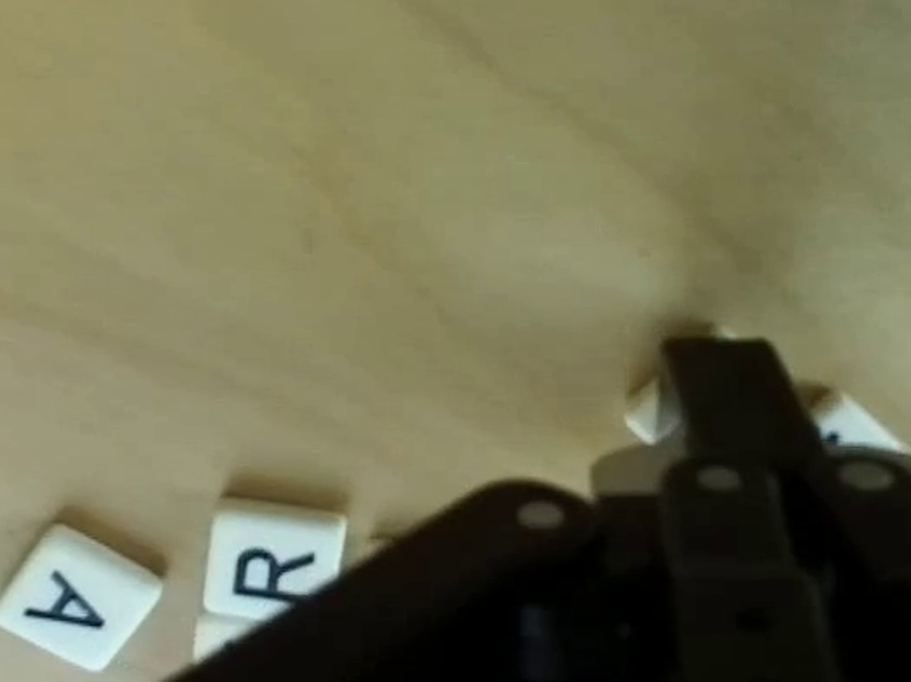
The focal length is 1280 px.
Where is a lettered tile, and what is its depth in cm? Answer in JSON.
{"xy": [79, 597], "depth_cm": 18.4}
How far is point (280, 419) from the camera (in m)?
0.177
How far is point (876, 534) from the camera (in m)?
0.118
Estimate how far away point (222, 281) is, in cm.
16.8
